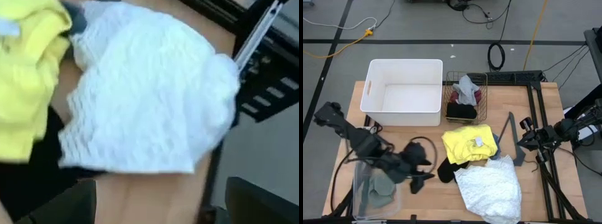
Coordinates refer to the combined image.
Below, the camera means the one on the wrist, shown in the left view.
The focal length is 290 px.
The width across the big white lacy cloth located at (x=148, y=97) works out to 23.6 cm.
